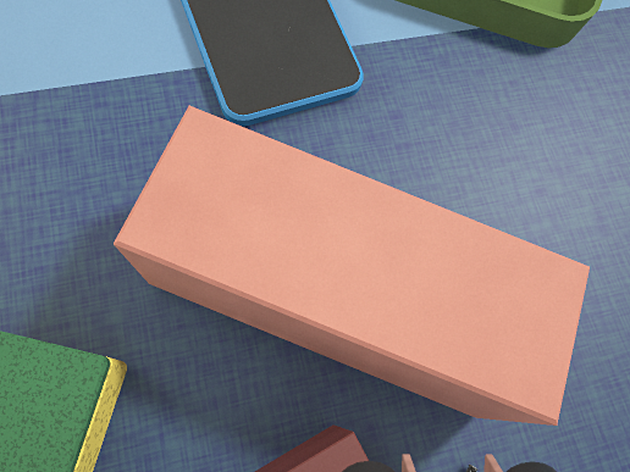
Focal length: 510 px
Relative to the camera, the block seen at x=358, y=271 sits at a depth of 16 centimeters.
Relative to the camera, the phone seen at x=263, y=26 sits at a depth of 25 centimeters.
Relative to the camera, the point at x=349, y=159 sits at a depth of 24 centimeters.
